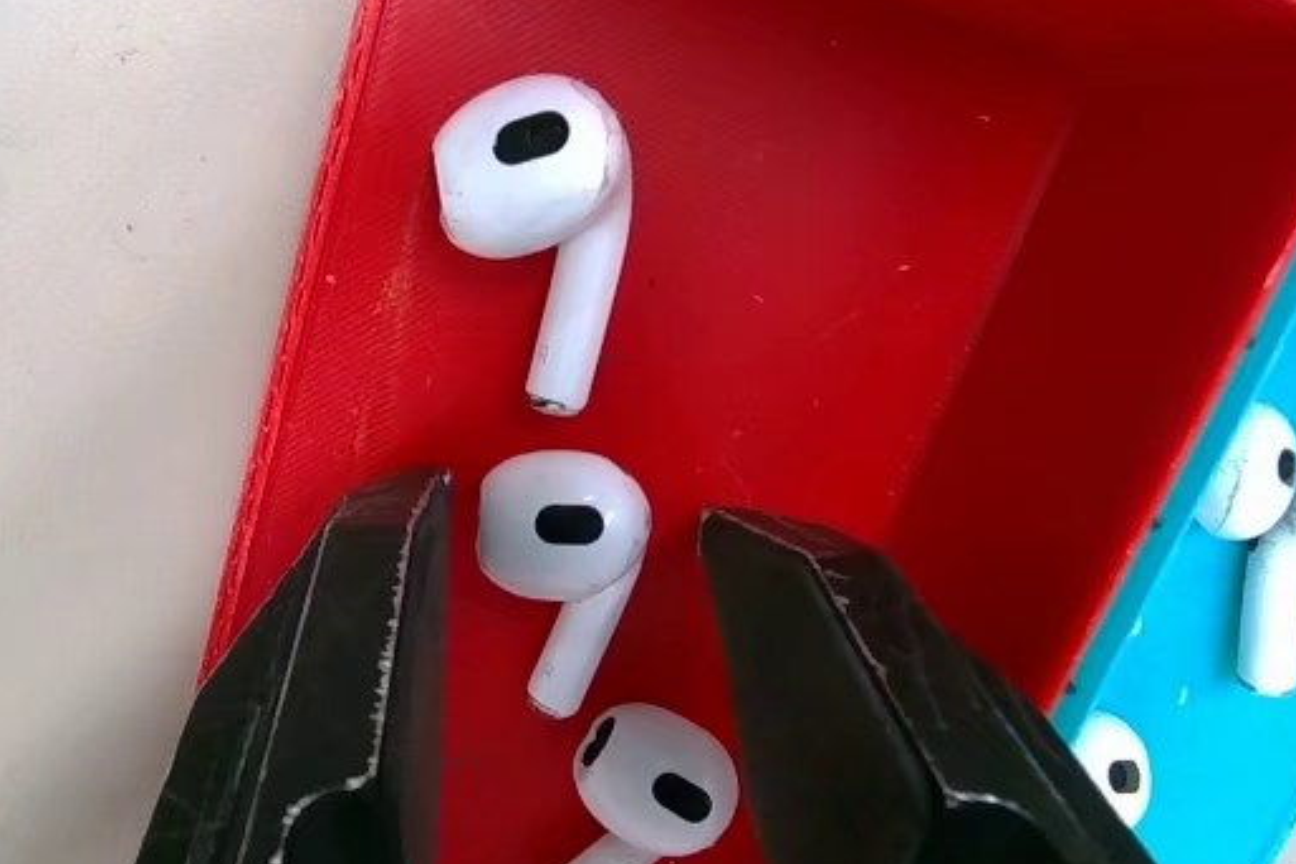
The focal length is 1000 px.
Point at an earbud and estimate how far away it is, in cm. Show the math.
Pixel: (534, 165)
Edge pixels: (520, 80), (568, 413)
Apparent size = √((568 - 520)² + (413 - 80)²) = 336 px
Physical size ≈ 2.9 cm
Depth = focal length · physical size / apparent size = 1000 · 2.9 / 336 = 8.6 cm
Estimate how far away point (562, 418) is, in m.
0.10
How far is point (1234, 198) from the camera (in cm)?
8.0
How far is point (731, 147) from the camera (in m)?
0.09
